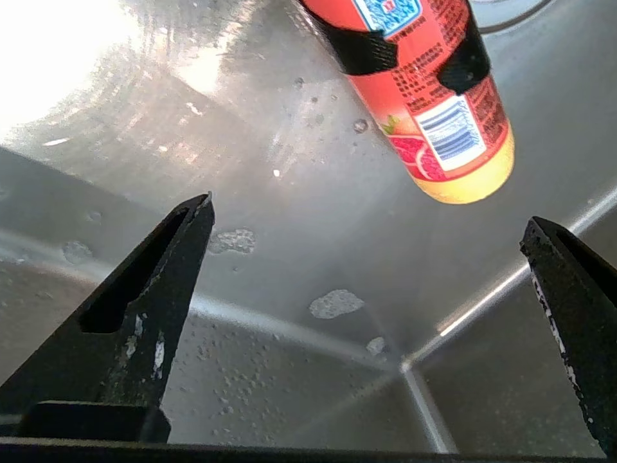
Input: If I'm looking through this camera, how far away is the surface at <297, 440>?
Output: 26.9 centimeters
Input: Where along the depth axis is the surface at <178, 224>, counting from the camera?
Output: 10.6 centimeters
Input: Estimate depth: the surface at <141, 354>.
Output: 7.8 centimeters
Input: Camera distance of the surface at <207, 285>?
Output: 26.4 centimeters
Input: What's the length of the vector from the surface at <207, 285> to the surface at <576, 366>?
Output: 21.4 centimeters
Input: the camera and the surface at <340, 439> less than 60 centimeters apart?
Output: yes
